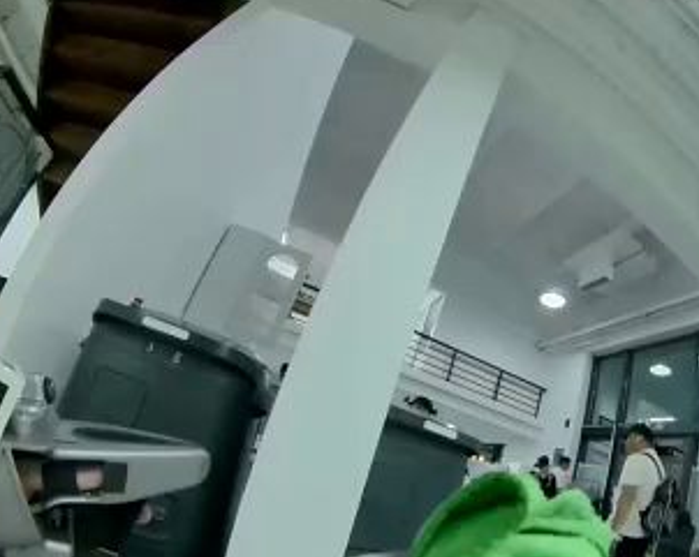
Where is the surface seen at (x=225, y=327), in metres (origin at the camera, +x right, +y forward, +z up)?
(-0.694, 1.985, -0.247)

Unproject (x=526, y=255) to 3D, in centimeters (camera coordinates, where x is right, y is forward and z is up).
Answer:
(292.9, 553.8, 52.1)

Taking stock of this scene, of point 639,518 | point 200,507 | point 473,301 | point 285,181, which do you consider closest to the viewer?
point 200,507

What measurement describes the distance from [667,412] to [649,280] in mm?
2218

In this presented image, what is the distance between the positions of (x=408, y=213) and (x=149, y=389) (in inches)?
31.18

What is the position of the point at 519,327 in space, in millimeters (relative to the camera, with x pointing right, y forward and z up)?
(3629, 6917, -917)

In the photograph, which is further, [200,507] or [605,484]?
[605,484]

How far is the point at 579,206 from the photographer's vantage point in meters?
4.400

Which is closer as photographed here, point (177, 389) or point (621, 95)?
point (177, 389)

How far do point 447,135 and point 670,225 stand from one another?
1.392m

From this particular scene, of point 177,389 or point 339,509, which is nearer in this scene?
point 339,509

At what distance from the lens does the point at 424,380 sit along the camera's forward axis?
609.3cm

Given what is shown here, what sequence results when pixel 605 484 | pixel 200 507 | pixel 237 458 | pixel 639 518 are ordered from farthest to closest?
1. pixel 605 484
2. pixel 639 518
3. pixel 237 458
4. pixel 200 507

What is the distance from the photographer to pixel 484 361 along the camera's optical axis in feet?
21.019

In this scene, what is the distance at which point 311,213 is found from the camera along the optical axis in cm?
655.1

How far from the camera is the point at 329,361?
66.7 centimetres

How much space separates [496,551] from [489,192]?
5.555m

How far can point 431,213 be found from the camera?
0.851 m

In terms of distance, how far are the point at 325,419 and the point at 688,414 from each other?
5.864 metres

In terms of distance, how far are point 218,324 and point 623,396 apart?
637.7 centimetres

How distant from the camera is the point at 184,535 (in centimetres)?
78.0

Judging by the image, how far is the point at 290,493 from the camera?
0.557 meters

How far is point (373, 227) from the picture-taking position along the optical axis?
803mm
